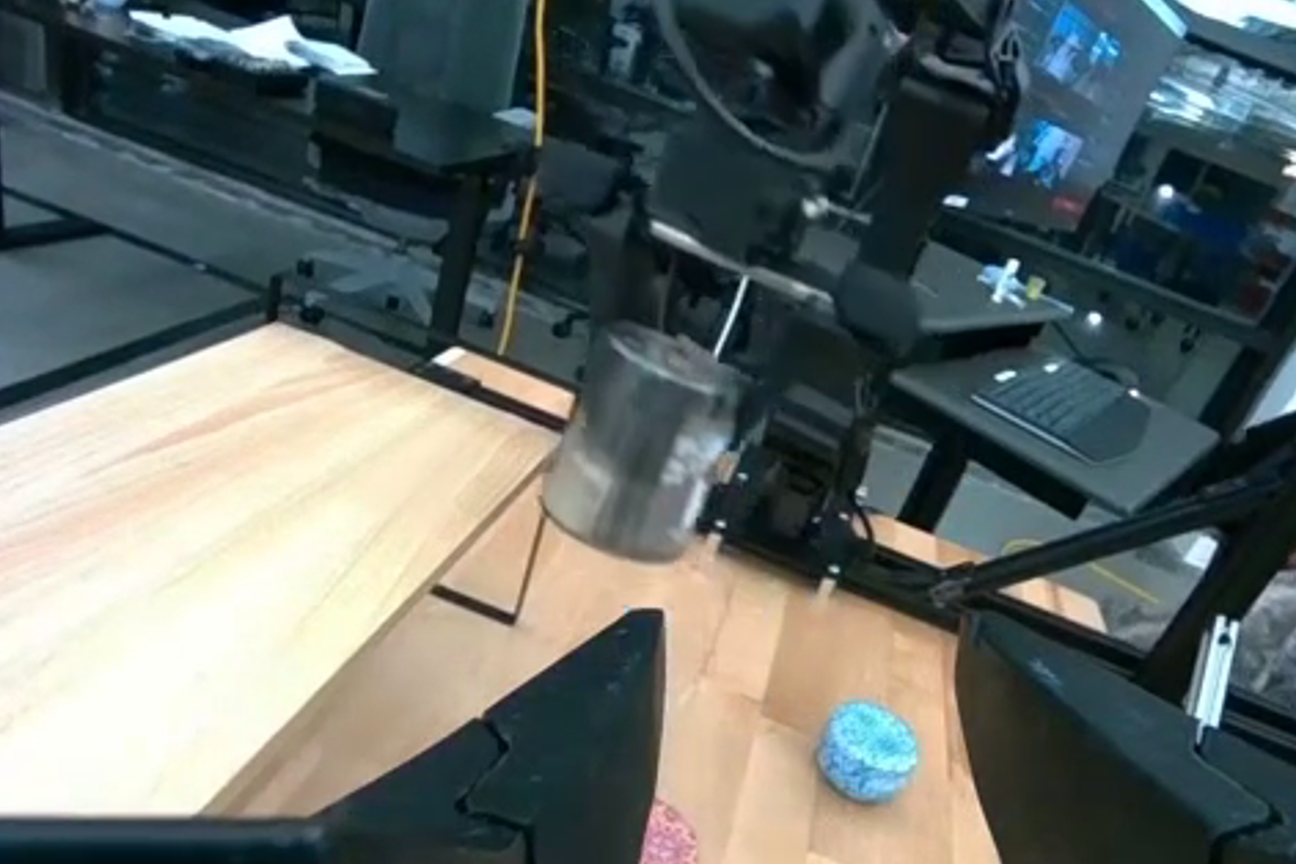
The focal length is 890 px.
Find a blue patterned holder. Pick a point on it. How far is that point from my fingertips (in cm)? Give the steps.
Where the fingertips would meet: pixel (808, 650), depth ≈ 11.0 cm
Blue patterned holder: pixel (868, 755), depth ≈ 56.0 cm
Forward = object depth − fingertip depth = 56.0 − 11.0 = 45.0 cm
Right of the fingertips ≈ 7.9 cm
Down from the fingertips ≈ 14.5 cm
Total distance = √(forward² + right² + down²) = √(45.0² + 7.9² + 14.5²) = 47.9 cm
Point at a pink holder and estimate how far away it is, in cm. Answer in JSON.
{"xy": [672, 851], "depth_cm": 44.5}
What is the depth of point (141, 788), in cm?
26.6
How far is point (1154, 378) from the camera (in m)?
3.64
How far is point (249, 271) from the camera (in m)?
2.94
